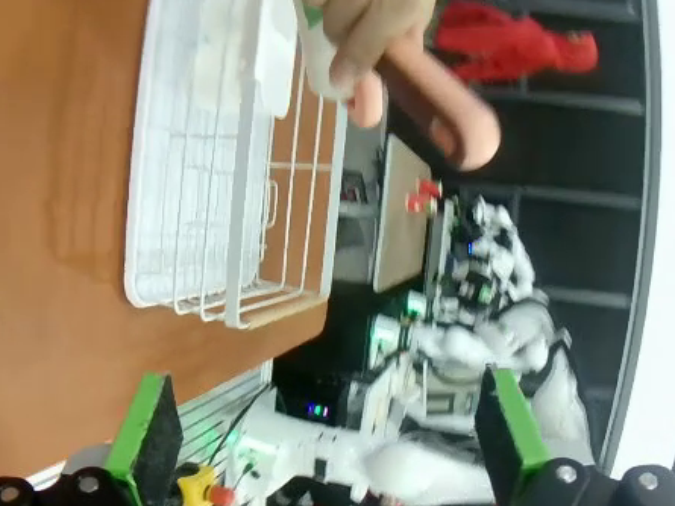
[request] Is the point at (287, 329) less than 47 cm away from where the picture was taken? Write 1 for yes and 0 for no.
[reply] 0
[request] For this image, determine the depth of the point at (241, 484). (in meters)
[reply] ~1.064 m
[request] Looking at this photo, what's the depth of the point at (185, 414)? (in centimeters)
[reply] ~88.2 cm
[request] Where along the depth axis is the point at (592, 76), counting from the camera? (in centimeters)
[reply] ~427.8 cm
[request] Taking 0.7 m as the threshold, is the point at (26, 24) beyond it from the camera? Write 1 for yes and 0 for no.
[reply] 0
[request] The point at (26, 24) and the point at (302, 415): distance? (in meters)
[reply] ~2.803 m
